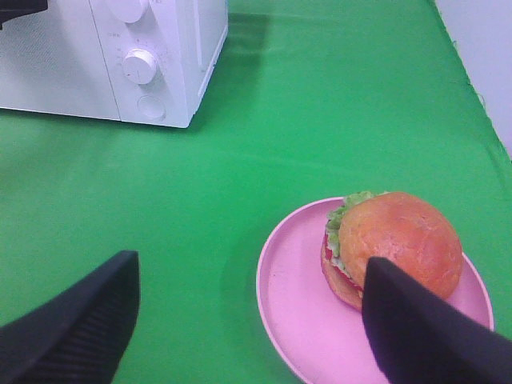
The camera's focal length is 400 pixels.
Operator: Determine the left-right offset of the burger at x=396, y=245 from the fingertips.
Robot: 11.0 centimetres right
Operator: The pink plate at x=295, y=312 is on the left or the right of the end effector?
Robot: Right
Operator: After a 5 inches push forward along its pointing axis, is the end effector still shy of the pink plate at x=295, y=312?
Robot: Yes
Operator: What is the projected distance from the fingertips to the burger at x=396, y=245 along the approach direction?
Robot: 16.4 centimetres
